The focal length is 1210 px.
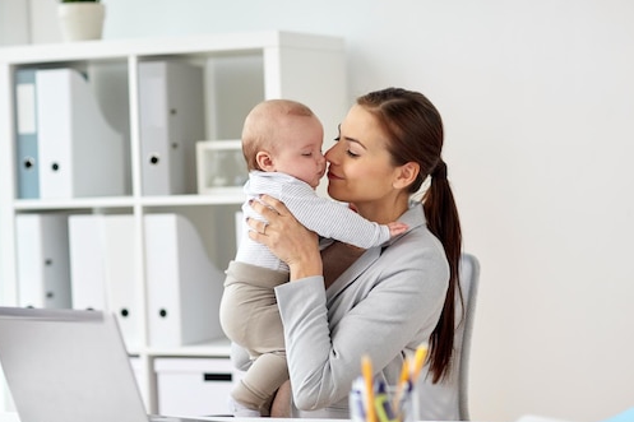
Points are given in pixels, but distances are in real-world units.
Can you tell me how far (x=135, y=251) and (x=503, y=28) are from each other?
1257 millimetres

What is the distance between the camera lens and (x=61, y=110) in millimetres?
3605

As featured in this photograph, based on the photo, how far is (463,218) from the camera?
357 centimetres

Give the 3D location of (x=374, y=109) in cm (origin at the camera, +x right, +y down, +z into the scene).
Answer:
(11, -20, 235)

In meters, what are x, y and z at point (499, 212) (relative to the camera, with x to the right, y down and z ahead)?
(0.53, 0.00, 3.54)

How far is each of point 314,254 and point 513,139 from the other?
1.37 metres

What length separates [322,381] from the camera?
84.9 inches

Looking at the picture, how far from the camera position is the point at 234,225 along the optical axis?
12.6 ft

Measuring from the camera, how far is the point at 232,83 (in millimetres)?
3780

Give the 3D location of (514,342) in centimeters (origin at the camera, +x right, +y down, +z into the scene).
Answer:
(58, 39, 354)

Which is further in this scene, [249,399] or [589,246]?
[589,246]

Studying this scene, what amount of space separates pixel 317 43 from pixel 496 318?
96 cm

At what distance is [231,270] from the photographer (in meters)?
2.43

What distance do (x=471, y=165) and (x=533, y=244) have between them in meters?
0.29

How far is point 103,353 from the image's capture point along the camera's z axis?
1742 mm

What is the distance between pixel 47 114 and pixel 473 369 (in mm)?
1483

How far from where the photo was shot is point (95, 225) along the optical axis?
363 centimetres

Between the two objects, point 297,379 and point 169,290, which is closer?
point 297,379

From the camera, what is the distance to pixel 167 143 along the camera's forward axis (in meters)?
3.53

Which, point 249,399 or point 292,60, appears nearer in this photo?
point 249,399

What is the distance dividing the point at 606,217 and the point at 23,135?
1749mm
